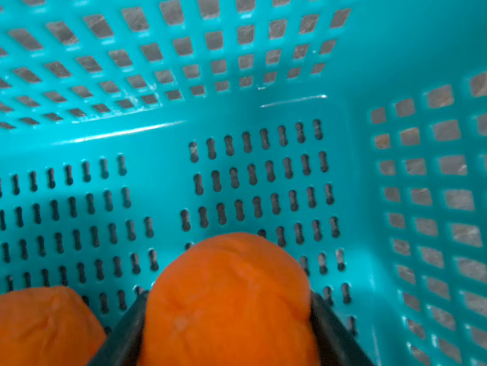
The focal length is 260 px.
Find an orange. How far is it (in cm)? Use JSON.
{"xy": [203, 327], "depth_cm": 6.8}
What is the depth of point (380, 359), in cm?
14.5
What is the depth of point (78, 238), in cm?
14.4
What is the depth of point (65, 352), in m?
0.093
